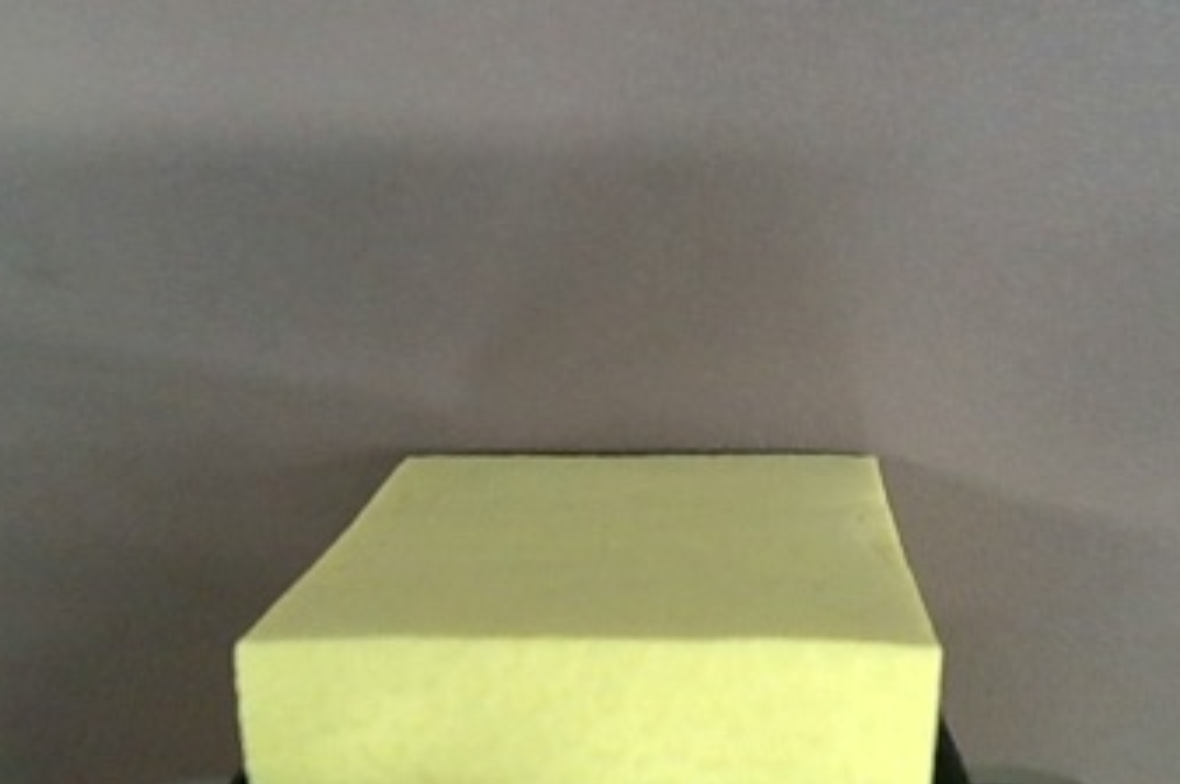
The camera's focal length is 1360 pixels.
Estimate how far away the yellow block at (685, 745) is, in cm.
11.5
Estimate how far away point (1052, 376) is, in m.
0.170
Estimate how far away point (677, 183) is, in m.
0.171
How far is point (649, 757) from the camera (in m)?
0.113
